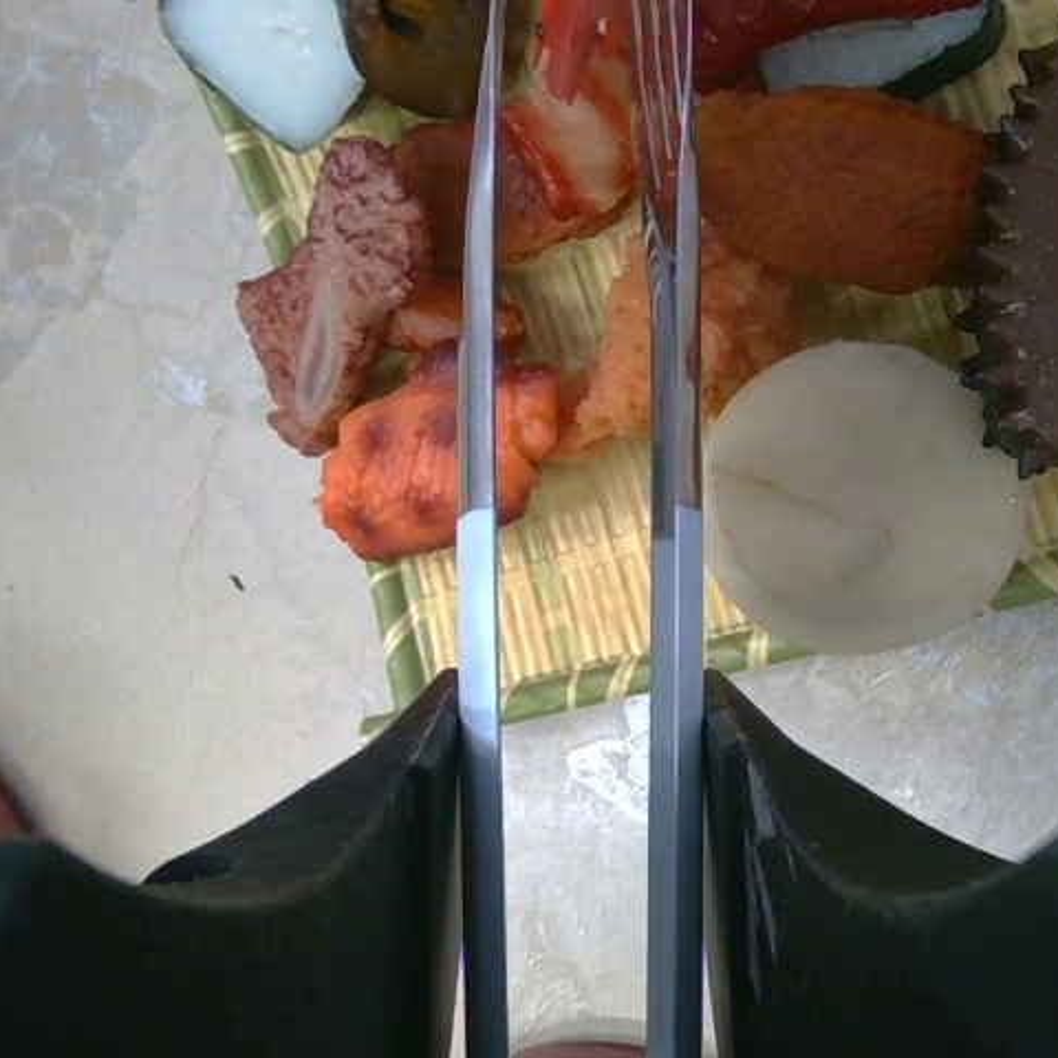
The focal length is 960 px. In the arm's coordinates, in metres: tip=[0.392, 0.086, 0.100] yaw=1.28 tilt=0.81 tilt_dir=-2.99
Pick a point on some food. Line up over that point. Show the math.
Food: at (867, 508)
Where the gripper would land: (725, 627)
Gap right in the picture ~ 0.037 m
Gap up in the picture ~ 0.030 m
Picture right, in the arm's axes = (cos(yaw), sin(yaw)) = (cos(1.28), sin(1.28)) = (0.287, 0.958)
Picture up, in the arm's axes = (-sin(yaw), cos(yaw)) = (-0.958, 0.287)
Move = gap right * picture right + gap up * picture up = 0.037 * (0.287, 0.958) + 0.030 * (-0.958, 0.287) = (-0.018, 0.044) m
New position = tip + move = (0.392, 0.086) + (-0.018, 0.044) = (0.374, 0.130) m
Length of the move = sqrt((-0.018)**2 + 0.044**2) = 0.048 m
Lined up already (within 0.02 m)? 0.048 >= 0.02, so no
